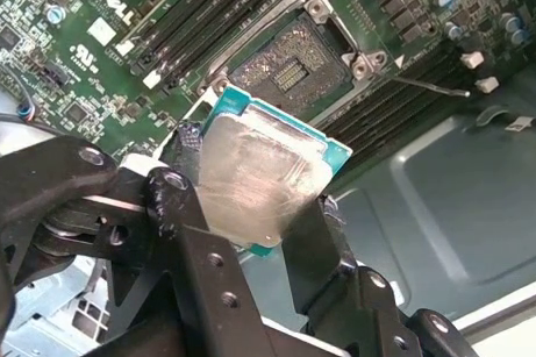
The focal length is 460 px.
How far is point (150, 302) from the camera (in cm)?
9.5
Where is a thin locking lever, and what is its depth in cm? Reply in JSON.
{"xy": [433, 86], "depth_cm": 28.7}
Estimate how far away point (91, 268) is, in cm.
28.0
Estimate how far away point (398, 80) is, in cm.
28.6
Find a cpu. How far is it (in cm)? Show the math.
Location: (265, 175)
Edges: (201, 144), (306, 203)
Span in pixels = √((306 − 201)² + (203 − 144)²) = 120 px
True span ≈ 3.9 cm
Distance = focal length × true span / span in pixels = 460 × 3.9 / 120 = 14.9 cm
